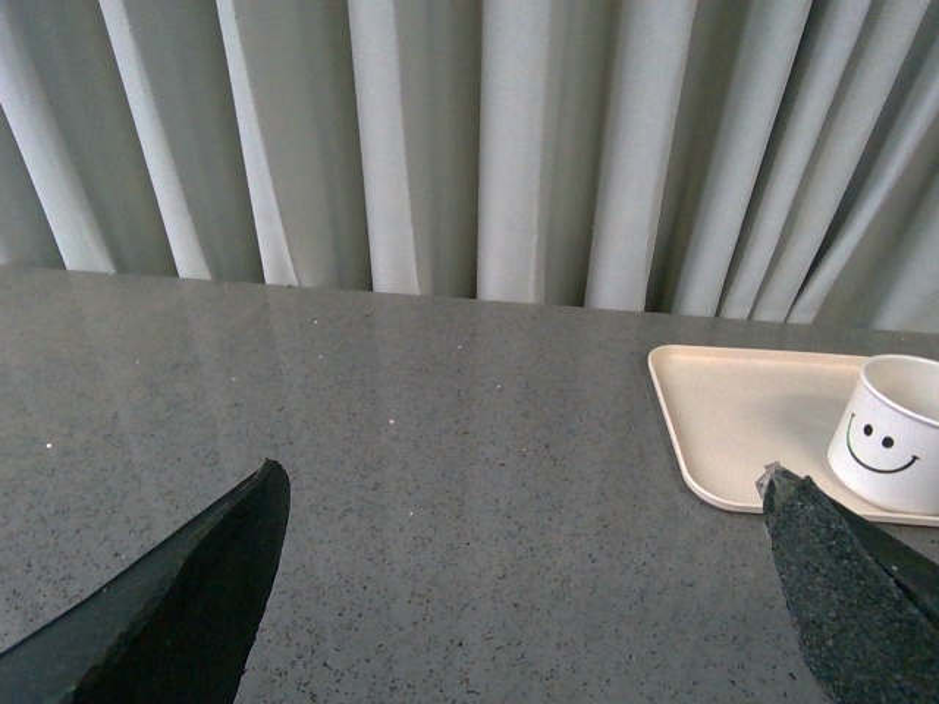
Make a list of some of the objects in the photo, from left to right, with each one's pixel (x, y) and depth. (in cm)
- beige tray: [729, 414]; 52.1 cm
- white smiley face mug: [883, 446]; 40.4 cm

